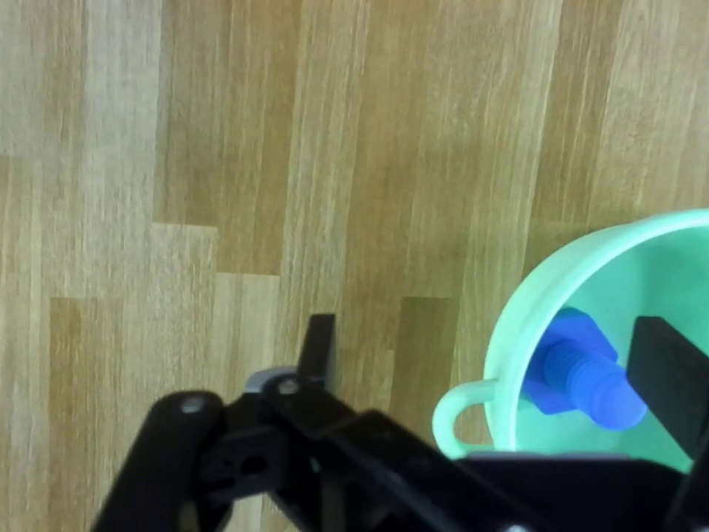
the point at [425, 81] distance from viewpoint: 23.3 centimeters
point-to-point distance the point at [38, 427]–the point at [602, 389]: 23.8 centimeters
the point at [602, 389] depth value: 18.3 centimeters
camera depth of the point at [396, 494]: 7.9 centimeters
